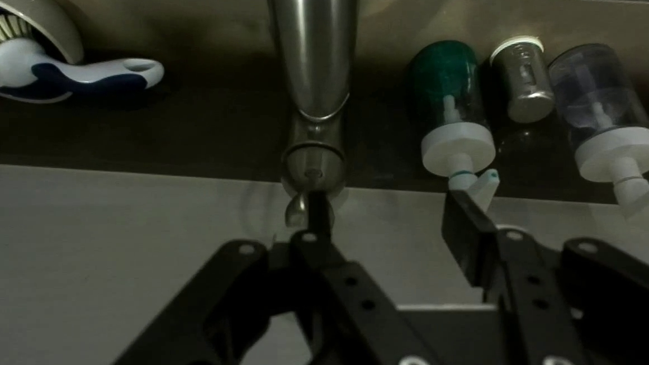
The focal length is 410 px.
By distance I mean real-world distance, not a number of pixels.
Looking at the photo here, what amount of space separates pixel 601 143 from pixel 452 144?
0.12 m

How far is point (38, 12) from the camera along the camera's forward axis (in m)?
0.34

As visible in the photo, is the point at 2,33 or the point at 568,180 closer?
the point at 2,33

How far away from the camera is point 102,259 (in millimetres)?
381

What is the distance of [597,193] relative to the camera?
430 mm

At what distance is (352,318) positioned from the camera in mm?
84

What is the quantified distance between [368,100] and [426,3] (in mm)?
122

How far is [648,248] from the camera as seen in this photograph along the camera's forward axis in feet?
1.37

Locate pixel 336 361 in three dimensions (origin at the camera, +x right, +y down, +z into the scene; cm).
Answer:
(0.2, 3.5, 8.2)

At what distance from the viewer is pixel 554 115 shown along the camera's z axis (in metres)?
0.43

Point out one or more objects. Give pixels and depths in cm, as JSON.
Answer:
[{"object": "small metal cup", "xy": [524, 80], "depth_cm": 36.0}]

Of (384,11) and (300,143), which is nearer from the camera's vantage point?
(300,143)

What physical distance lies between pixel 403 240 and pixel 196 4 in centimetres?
29.2

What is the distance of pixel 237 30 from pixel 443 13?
0.617ft

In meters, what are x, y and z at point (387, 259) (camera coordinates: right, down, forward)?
(0.061, 0.074, 0.397)

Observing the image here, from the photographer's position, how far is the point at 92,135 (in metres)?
0.42

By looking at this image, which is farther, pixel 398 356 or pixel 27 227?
pixel 27 227

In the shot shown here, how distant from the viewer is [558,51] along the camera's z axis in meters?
0.39
